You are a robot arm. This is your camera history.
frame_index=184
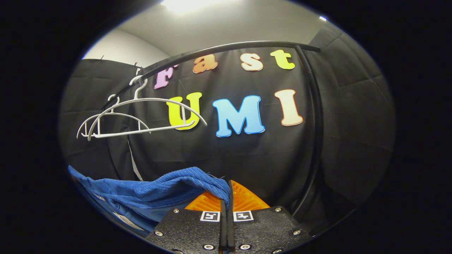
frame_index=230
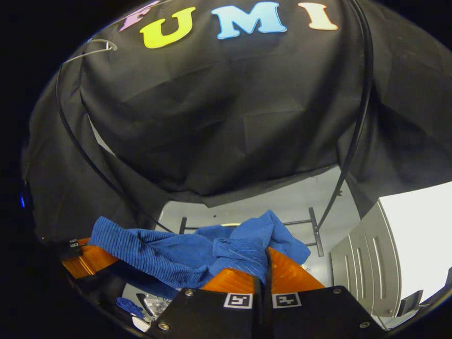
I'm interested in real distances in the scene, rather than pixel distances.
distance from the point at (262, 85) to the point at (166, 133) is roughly 20.8 inches
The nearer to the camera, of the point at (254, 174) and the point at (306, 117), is the point at (306, 117).
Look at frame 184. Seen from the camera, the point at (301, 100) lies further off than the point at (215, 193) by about 24.2 inches.
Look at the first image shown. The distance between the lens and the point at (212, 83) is 32.7 inches.
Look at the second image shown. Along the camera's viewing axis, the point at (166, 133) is 30.9 inches out.
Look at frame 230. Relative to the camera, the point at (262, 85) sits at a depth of 25.5 inches.
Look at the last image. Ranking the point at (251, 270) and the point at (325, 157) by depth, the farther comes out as the point at (325, 157).
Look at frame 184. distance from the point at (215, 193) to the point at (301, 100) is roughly 36.4 inches
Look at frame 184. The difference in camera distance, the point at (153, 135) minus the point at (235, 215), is 30.0 inches.
